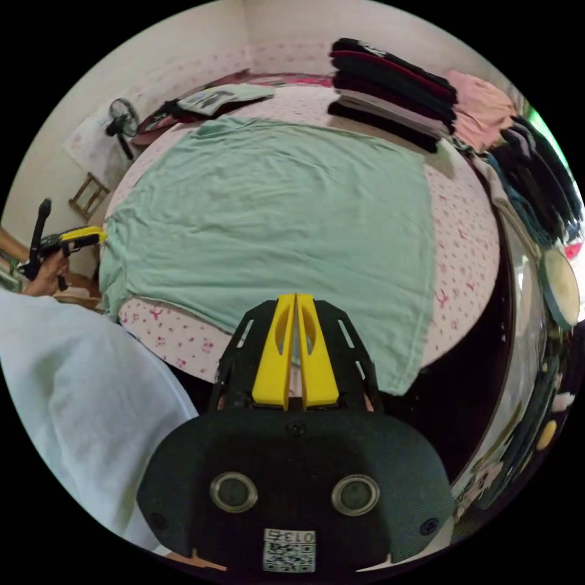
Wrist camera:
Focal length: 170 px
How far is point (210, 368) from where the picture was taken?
0.207 meters

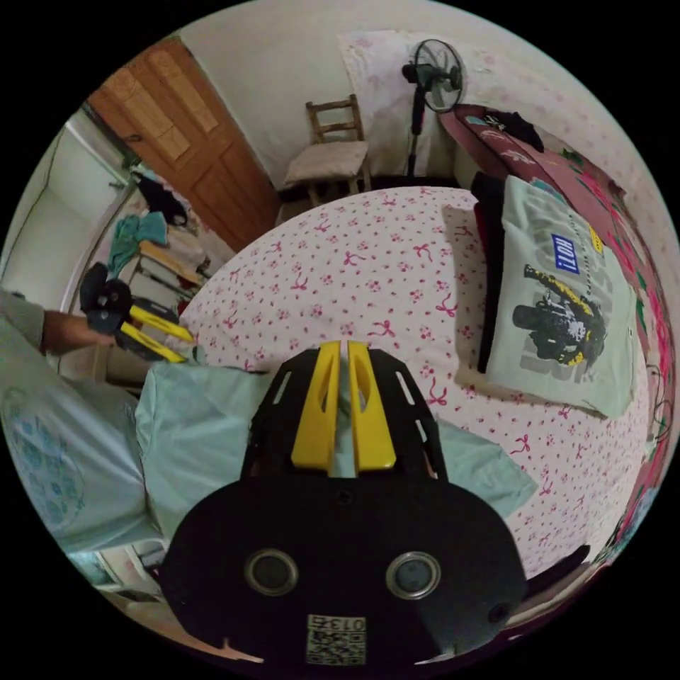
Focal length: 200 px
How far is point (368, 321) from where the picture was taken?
0.277 meters

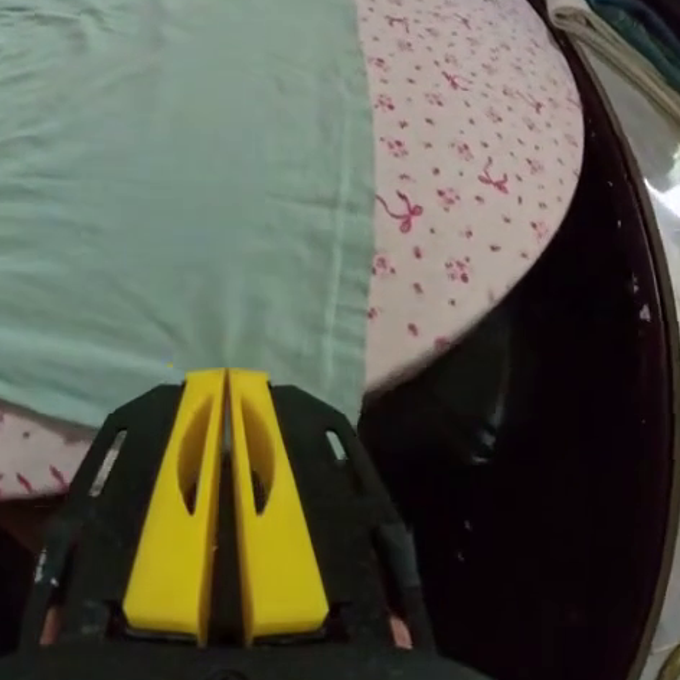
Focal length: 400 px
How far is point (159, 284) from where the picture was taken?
0.195 meters

